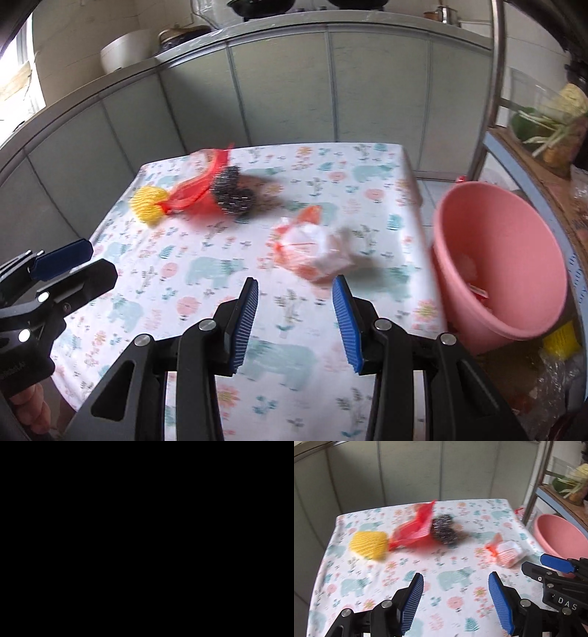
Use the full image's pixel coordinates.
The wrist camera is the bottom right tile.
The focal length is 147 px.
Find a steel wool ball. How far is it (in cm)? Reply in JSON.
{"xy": [444, 528], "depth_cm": 27.2}
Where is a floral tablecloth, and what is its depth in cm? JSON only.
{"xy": [448, 605], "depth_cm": 20.3}
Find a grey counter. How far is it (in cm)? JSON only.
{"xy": [410, 448], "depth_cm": 73.7}
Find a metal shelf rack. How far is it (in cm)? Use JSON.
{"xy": [575, 505], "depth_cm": 46.2}
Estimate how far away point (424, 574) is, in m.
0.242
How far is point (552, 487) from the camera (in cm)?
51.8
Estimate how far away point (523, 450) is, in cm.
89.2
